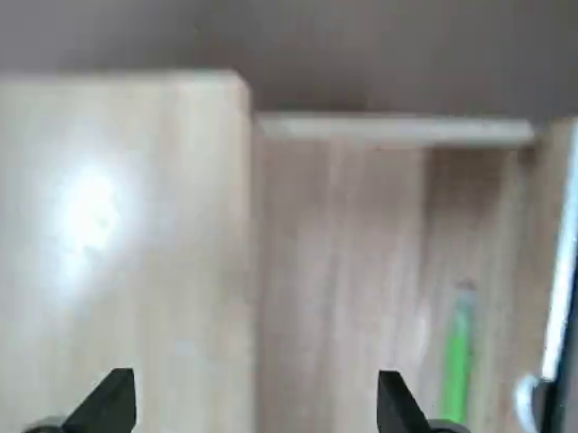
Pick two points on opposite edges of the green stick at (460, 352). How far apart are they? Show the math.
True span: about 2.2 cm
Opposite edges: (444, 351), (473, 353)
Span in pixels = sqrt((473 - 444)^2 + (353 - 351)^2) = 29 px
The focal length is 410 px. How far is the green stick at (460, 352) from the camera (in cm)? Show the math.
Distance from the camera = focal length * true span / span in pixels = 410 * 2.2 / 29 = 31.1 cm
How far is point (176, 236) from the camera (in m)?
0.194
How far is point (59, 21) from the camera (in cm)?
38.0
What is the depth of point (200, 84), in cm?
18.4
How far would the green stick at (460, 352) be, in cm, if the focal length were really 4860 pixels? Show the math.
Distance from the camera = focal length * true span / span in pixels = 4860 * 2.2 / 29 = 368.7 cm
